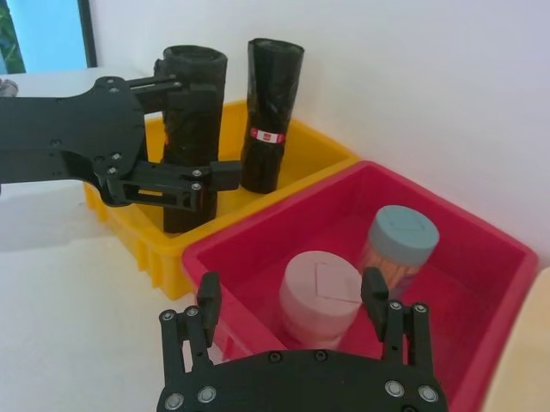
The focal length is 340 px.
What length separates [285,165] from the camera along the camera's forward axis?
0.444m

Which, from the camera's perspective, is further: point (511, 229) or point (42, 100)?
point (511, 229)

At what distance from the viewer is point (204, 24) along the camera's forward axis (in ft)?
1.617

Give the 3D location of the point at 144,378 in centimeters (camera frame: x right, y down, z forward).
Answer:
(-8.8, 11.5, 22.3)

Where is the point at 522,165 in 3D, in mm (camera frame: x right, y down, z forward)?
(206, -34, 280)

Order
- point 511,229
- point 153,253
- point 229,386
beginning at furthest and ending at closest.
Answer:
point 511,229
point 153,253
point 229,386

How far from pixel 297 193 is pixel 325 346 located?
13.1 cm

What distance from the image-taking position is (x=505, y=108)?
0.904 feet

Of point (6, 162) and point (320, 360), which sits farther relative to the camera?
point (6, 162)

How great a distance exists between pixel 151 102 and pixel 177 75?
0.030 m

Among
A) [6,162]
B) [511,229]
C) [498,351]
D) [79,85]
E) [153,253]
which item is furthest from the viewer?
[79,85]

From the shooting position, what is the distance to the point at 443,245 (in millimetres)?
320

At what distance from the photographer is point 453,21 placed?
0.283 metres

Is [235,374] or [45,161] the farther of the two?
[45,161]

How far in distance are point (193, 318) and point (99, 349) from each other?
0.466 feet

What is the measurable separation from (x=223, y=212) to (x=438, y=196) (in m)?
0.219

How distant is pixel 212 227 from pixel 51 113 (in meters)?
0.117

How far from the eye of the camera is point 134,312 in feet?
0.842

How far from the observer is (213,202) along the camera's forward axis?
0.331 meters

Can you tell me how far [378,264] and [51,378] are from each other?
0.238 meters

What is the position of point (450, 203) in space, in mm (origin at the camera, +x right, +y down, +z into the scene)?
(165, -2, 317)

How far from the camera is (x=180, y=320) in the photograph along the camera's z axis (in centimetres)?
13.8

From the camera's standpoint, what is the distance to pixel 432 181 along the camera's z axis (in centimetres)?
33.9
